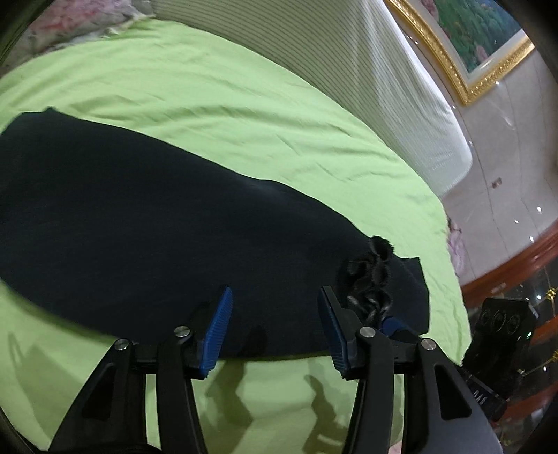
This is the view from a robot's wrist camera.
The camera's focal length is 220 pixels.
closest between the black pants at <146, 224> and the green bed at <244, 105>: the black pants
the point at <327, 111> depth from viewpoint: 0.428 m
depth of the point at <156, 311>: 0.117 m
measured distance the green bed at <244, 105> to the black pants at <146, 224>: 0.262 m
farther target (the point at <373, 337>, the point at <441, 271>): the point at <441, 271>
